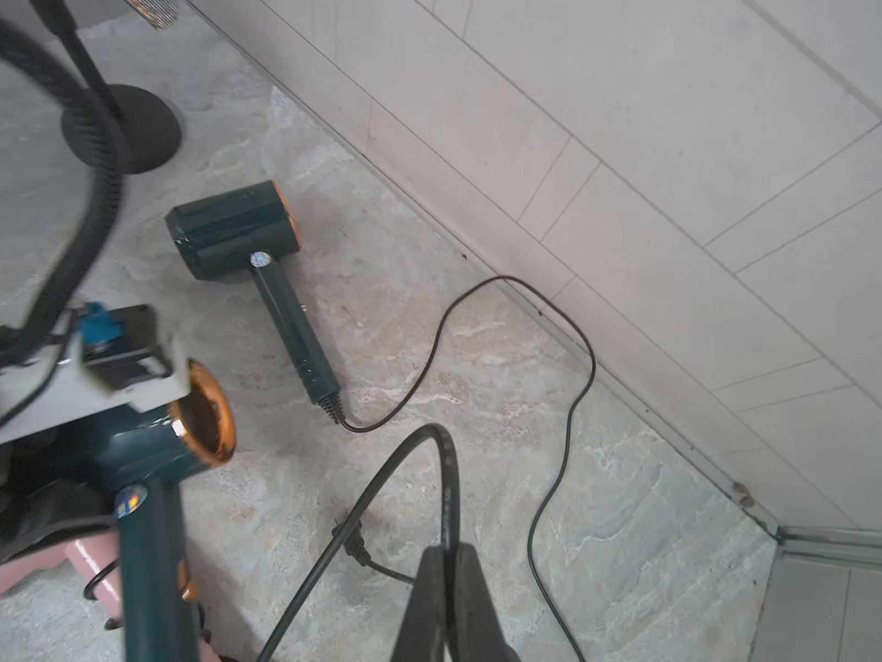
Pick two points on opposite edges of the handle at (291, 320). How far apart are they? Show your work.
Real size ≈ 16.6 cm
Endpoints: (258, 251), (327, 397)
Size in pixels = √((327 - 258)² + (397 - 251)²) = 161 px
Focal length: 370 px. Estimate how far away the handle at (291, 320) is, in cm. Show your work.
Depth = focal length × real size / size in pixels = 370 × 16.6 / 161 = 38.1 cm
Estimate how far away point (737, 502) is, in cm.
52.3
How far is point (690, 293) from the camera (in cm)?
39.1
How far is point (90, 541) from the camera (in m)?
0.289
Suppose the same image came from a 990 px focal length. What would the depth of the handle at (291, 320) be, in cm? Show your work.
Depth = focal length × real size / size in pixels = 990 × 16.6 / 161 = 102.1 cm
